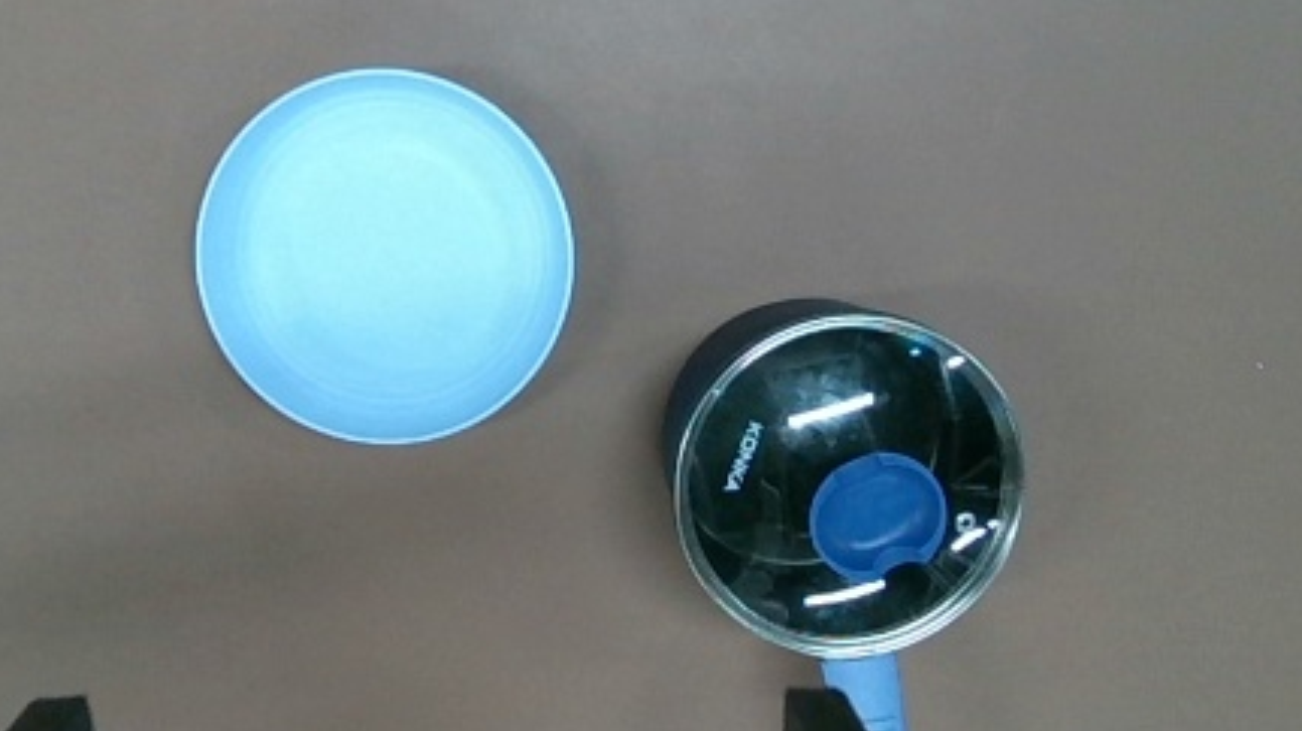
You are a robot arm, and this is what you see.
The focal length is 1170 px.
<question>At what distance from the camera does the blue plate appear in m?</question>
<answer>0.637</answer>
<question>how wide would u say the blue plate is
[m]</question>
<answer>0.201</answer>
